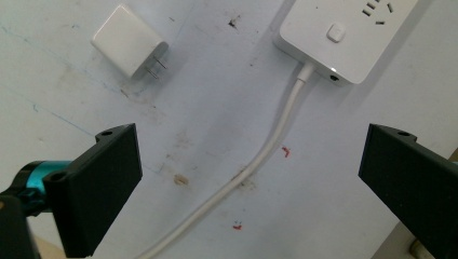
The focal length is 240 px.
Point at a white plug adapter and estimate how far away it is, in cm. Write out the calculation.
Location: (126, 40)
Edge pixels: (115, 66), (150, 28)
Span in the image = sqrt((150 - 115)^2 + (66 - 28)^2) = 52 px
Real span ≈ 4.6 cm
Depth = focal length * real span / span in the image = 240 * 4.6 / 52 = 21.2 cm
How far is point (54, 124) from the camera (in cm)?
23.9
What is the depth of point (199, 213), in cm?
24.8
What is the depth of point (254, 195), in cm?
24.6
